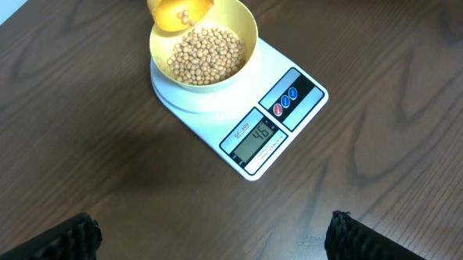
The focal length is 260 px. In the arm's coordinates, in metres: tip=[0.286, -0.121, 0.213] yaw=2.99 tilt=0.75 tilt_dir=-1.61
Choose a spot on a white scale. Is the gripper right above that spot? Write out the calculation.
White scale: pixel (248, 118)
Spot straight below the gripper: (233, 221)
Gap right in the image: about 0.022 m
Gap up in the image: about 0.122 m
Image right, in the arm's axes = (cos(yaw), sin(yaw)) = (cos(2.99), sin(2.99)) = (-0.989, 0.151)
Image up, in the arm's axes = (-sin(yaw), cos(yaw)) = (-0.151, -0.989)
Move = gap right * image right + gap up * image up = 0.022 * (-0.989, 0.151) + 0.122 * (-0.151, -0.989) = (-0.040, -0.117) m
Goal = tip + move = (0.286, -0.121) + (-0.040, -0.117) = (0.246, -0.238) m
Distance to move = sqrt((-0.040)^2 + (-0.117)^2) = 0.124 m
Lined up (within 0.02 m)? 0.124 >= 0.02, so no
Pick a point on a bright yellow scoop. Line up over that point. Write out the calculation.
Bright yellow scoop: pixel (168, 12)
Spot straight below the gripper: (233, 221)
Gap right in the image: about -0.054 m
Gap up in the image: about 0.192 m
Image right, in the arm's axes = (cos(yaw), sin(yaw)) = (cos(2.99), sin(2.99)) = (-0.989, 0.151)
Image up, in the arm's axes = (-sin(yaw), cos(yaw)) = (-0.151, -0.989)
Move = gap right * image right + gap up * image up = -0.054 * (-0.989, 0.151) + 0.192 * (-0.151, -0.989) = (0.024, -0.198) m
Goal = tip + move = (0.286, -0.121) + (0.024, -0.198) = (0.310, -0.319) m
Distance to move = sqrt(0.024^2 + (-0.198)^2) = 0.199 m
Lined up before moving (within 0.02 m)? 0.199 >= 0.02, so no
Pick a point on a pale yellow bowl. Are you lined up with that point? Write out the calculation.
Pale yellow bowl: pixel (229, 15)
Spot straight below the gripper: (233, 221)
Gap right in the image: about 0.002 m
Gap up in the image: about 0.237 m
Image right, in the arm's axes = (cos(yaw), sin(yaw)) = (cos(2.99), sin(2.99)) = (-0.989, 0.151)
Image up, in the arm's axes = (-sin(yaw), cos(yaw)) = (-0.151, -0.989)
Move = gap right * image right + gap up * image up = 0.002 * (-0.989, 0.151) + 0.237 * (-0.151, -0.989) = (-0.038, -0.234) m
Goal = tip + move = (0.286, -0.121) + (-0.038, -0.234) = (0.248, -0.355) m
Distance to move = sqrt((-0.038)^2 + (-0.234)^2) = 0.237 m
Lined up (within 0.02 m)? 0.237 >= 0.02, so no
